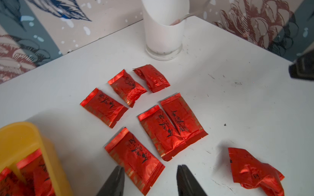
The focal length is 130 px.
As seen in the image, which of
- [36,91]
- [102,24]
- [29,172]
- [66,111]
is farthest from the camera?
[102,24]

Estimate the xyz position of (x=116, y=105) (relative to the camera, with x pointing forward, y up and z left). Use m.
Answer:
(0.291, -0.015, 0.093)

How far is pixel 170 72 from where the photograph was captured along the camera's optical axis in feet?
1.203

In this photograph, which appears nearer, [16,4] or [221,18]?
[16,4]

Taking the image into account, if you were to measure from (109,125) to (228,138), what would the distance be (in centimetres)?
24.7

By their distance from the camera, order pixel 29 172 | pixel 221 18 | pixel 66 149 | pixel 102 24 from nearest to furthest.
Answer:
pixel 29 172 < pixel 66 149 < pixel 102 24 < pixel 221 18

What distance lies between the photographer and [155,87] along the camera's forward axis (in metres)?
0.310

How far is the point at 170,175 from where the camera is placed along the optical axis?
23.0cm

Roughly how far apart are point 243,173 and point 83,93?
0.367 m

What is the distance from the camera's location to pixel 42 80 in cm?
35.1

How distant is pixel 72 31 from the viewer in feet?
1.399

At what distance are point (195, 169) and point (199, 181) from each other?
1.7cm

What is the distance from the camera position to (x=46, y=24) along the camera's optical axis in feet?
1.225

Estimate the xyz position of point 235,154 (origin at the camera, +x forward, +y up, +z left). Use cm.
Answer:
(22.0, -8.9, -13.1)

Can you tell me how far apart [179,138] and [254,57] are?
0.348 meters

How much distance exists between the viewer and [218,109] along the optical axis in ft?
0.992

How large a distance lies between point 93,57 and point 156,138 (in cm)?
32.2

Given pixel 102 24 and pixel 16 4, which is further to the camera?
pixel 102 24

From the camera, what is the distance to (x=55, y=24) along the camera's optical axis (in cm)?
38.8

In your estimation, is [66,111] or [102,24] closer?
[66,111]

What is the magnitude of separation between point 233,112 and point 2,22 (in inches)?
24.09

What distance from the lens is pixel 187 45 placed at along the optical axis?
0.435 m

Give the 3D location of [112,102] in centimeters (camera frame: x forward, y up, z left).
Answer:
(29.3, -0.9, 10.3)
